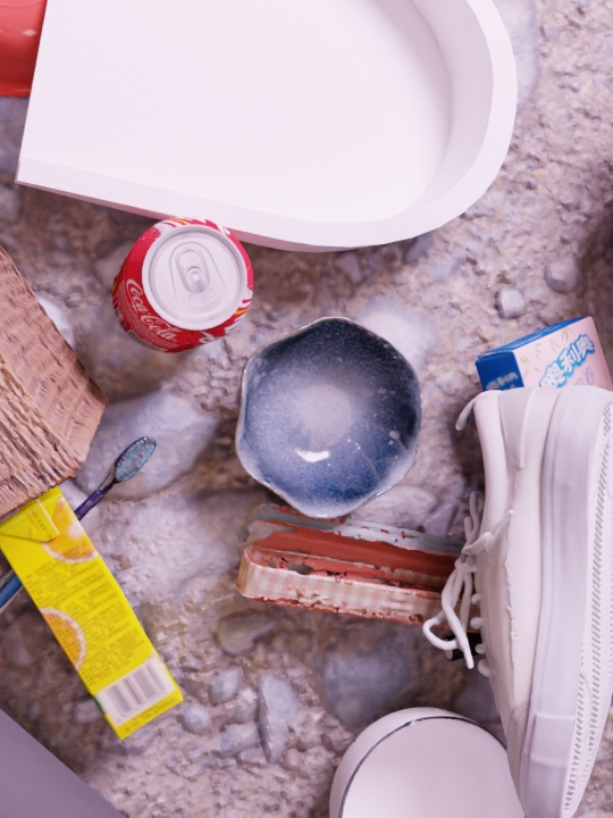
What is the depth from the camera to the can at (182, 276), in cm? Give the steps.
Opposite edges: (112, 286), (253, 286)
Real size across the view ≈ 7.4 cm
Size in pixels = 253 - 112 = 141 px
Focal length ≈ 1040 px
Depth = focal length · real size / size in pixels = 1040 · 7.4 / 141 = 54.6 cm
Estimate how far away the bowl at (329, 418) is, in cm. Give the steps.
Opposite edges: (329, 316), (329, 519)
Real size across the view ≈ 11.5 cm
Size in pixels = 519 - 316 = 203 px
Depth = focal length · real size / size in pixels = 1040 · 11.5 / 203 = 58.9 cm
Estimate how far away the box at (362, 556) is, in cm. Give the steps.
Opposite edges: (242, 548), (444, 586)
Real size across the view ≈ 12.1 cm
Size in pixels = √((444 - 242)² + (586 - 548)²) = 206 px
Depth = focal length · real size / size in pixels = 1040 · 12.1 / 206 = 61.1 cm
